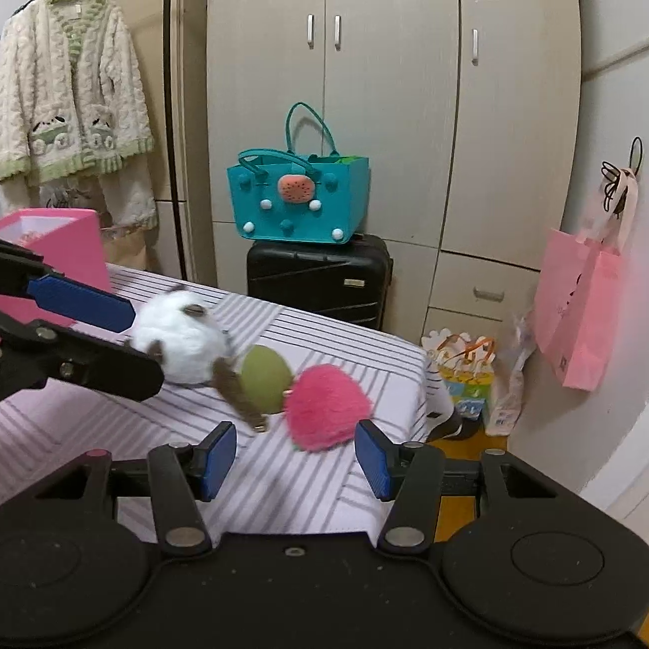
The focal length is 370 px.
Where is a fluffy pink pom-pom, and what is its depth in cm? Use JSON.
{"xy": [325, 404], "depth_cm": 23.0}
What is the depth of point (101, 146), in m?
0.906
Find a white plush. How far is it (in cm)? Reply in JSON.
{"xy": [192, 341], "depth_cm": 25.6}
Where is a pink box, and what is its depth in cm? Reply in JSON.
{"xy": [65, 237], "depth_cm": 31.2}
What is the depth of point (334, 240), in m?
0.829
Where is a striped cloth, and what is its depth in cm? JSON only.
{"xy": [278, 489], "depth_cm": 21.3}
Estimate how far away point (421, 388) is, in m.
0.296
